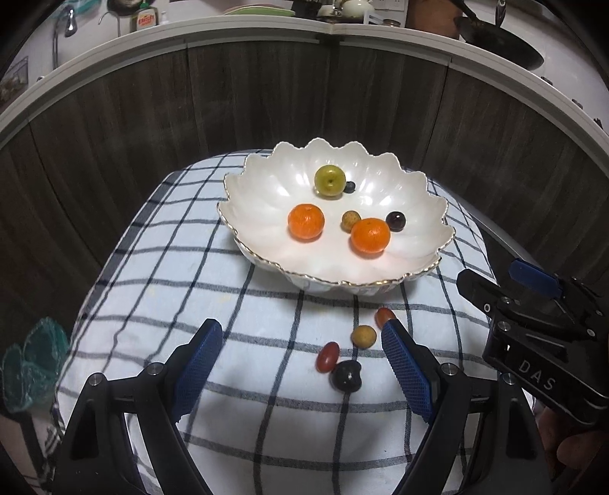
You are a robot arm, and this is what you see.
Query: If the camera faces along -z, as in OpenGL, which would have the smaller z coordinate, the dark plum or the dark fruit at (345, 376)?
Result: the dark plum
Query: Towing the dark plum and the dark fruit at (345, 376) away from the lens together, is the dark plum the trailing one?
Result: no
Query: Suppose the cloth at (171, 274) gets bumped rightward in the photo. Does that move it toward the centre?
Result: yes
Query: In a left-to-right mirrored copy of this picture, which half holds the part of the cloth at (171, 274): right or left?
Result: right
